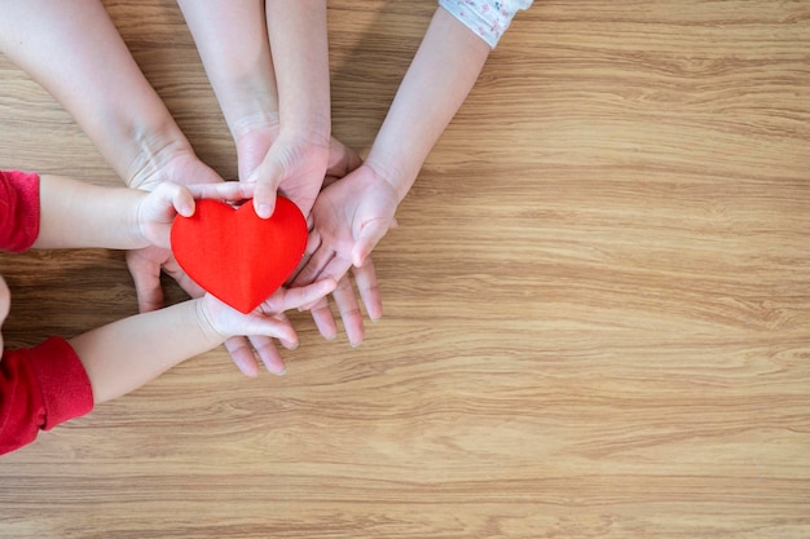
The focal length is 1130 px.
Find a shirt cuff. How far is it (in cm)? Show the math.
Pixel: (61, 381)
Edge pixels: (51, 338), (70, 418)
Size in the image = √((70 - 51)² + (418 - 338)²) = 82 px
Real size ≈ 7.2 cm
Distance from the camera = focal length · real size / size in the image = 1130 · 7.2 / 82 = 99.2 cm
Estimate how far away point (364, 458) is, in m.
1.063
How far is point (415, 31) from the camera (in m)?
1.070
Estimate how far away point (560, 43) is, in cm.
107.7
